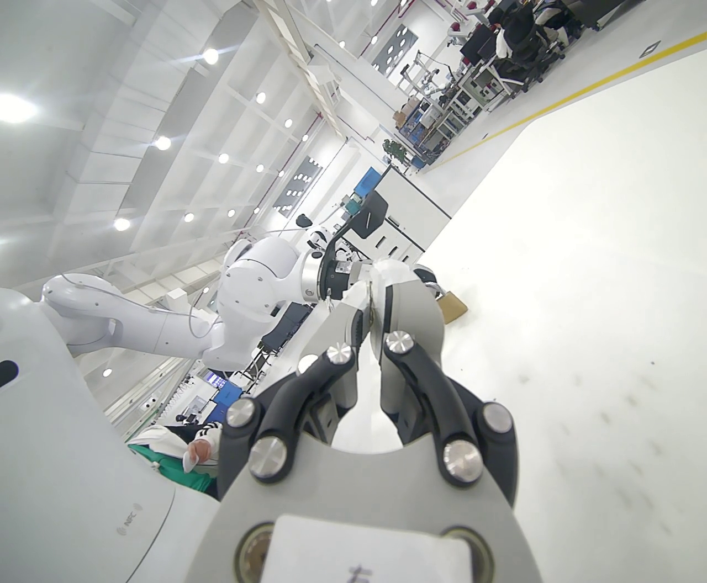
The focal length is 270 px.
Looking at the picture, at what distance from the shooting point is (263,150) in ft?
18.30

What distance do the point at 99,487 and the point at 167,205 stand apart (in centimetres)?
515.8

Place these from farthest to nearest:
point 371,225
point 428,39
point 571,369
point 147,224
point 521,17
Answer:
1. point 428,39
2. point 147,224
3. point 521,17
4. point 371,225
5. point 571,369

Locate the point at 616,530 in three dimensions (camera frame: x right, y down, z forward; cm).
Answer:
(12.1, 11.7, 10.2)

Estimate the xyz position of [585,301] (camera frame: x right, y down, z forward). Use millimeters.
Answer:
(180, 18, 198)

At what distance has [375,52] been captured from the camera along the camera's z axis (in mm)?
5730

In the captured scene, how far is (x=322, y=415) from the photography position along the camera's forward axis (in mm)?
80

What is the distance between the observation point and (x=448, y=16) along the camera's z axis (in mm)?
5220

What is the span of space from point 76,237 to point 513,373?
489.8 cm

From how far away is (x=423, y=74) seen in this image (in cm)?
568.9

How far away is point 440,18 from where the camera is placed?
5.27 m

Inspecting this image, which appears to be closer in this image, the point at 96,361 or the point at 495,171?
the point at 495,171

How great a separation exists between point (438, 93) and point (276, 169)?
4016 millimetres

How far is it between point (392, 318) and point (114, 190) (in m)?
4.70

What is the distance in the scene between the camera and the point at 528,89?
375.7 centimetres

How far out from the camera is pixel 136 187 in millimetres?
3556

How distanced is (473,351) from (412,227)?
2.45 meters

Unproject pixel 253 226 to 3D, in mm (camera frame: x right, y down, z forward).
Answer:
(-2518, -1292, 6424)

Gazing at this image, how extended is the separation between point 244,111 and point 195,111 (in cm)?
104.3

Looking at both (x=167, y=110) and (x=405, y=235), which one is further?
(x=167, y=110)

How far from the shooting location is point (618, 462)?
0.12 metres

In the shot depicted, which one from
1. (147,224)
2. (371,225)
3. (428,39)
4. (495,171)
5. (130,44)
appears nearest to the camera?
(371,225)
